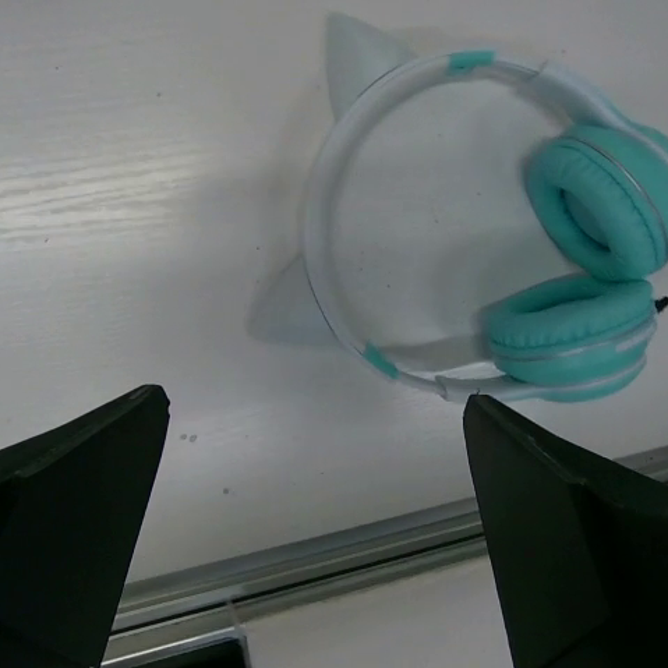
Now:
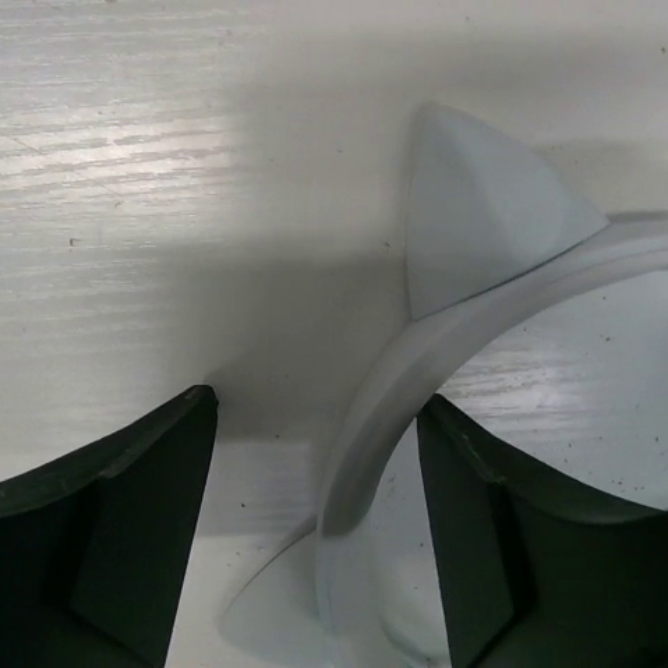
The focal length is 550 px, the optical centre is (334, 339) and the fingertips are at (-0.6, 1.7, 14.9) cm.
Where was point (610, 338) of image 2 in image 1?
[441, 134]
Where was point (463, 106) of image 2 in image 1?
[350, 14]
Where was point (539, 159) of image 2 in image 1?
[389, 34]
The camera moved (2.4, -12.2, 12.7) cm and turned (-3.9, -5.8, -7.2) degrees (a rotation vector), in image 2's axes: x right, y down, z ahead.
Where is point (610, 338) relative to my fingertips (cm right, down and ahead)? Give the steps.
In image 1: (441, 134)
Lens distortion: small
Without the rotation = (441, 134) rotated by (3.9, 5.8, 7.2) degrees = (533, 103)
Parallax in y = 103 - 338 = -235 px
Pixels from centre = 103 - 339 = -236 px
Depth = (focal length · move down - pixels from centre · move ahead) / parallax = (550 · (-12.2) - (-236) · 12.7) / (-235) = (-6710 - (-2997.2)) / (-235) = -3712.8 / (-235) = 15.8 cm
Right of the camera = (x - centre x) · depth / focal length = (610 - 334) · 15.8 / 550 = 7.9 cm
Down from the camera = (y - centre y) · depth / focal length = (338 - 339) · 15.8 / 550 = 0.0 cm
Offset = (right, down, depth) - fingertips = (7.9, 0.0, 15.8) - (-0.6, 1.7, 14.9) = (8.5, -1.7, 0.9) cm
Between the fingers? no
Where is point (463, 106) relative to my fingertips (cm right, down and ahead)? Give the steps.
In image 1: (350, 14)
Lens distortion: small
Without the rotation = (350, 14) rotated by (3.9, 5.8, 7.2) degrees = (453, -35)
Parallax in y = -35 - 106 = -141 px
Pixels from centre = -35 - 339 = -374 px
Depth = (focal length · move down - pixels from centre · move ahead) / parallax = (550 · (-12.2) - (-374) · 12.7) / (-141) = (-6710 - (-4749.8)) / (-141) = -1960.2 / (-141) = 13.9 cm
Right of the camera = (x - centre x) · depth / focal length = (463 - 334) · 13.9 / 550 = 3.3 cm
Down from the camera = (y - centre y) · depth / focal length = (106 - 339) · 13.9 / 550 = -5.9 cm
Offset = (right, down, depth) - fingertips = (3.3, -5.9, 13.9) - (-0.6, 1.7, 14.9) = (3.9, -7.6, -1.0) cm
Between the fingers? no
